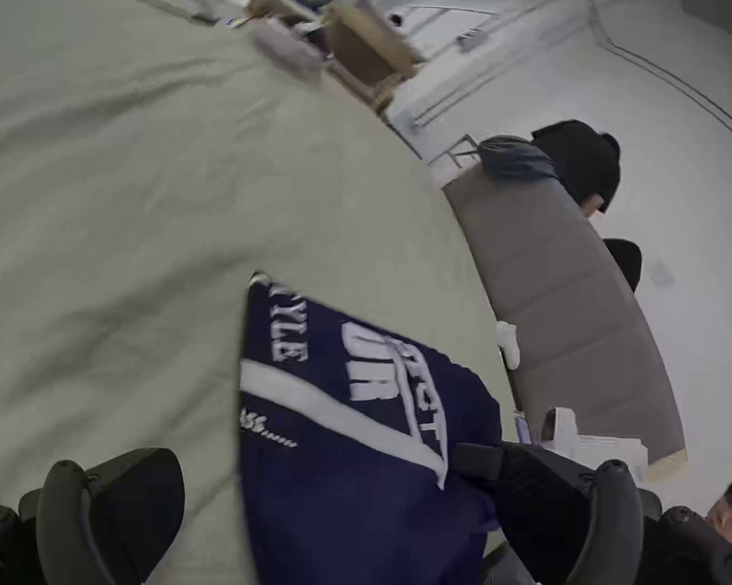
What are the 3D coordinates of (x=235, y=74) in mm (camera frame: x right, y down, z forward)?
(-161, -287, 302)

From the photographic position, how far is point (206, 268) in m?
0.161

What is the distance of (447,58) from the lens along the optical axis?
3.122 metres

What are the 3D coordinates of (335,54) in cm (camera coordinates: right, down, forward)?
(-12.4, -118.4, 120.2)

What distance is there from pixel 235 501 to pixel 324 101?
61.7 centimetres

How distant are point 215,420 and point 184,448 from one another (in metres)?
0.022

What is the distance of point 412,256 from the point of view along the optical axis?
1.428 feet

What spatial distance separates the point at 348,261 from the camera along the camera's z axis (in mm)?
288

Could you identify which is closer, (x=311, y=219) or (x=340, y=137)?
(x=311, y=219)

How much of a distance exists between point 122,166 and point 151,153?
0.028 metres

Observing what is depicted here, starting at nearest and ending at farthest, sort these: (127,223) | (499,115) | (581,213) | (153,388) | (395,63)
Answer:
(153,388) → (127,223) → (581,213) → (395,63) → (499,115)

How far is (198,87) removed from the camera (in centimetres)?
23.2

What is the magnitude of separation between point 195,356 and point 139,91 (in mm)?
231

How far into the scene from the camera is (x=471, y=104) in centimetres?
310.9

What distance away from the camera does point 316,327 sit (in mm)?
200

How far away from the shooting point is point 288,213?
0.249m

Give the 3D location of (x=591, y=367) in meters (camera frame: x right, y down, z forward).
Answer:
(0.524, 0.161, 0.561)

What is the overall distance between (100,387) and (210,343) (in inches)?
2.47

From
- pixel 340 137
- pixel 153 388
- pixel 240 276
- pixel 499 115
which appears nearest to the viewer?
pixel 153 388

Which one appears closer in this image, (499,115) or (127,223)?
(127,223)

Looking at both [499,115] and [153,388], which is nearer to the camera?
[153,388]

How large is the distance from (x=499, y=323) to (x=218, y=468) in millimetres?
732

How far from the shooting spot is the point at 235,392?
0.469 ft
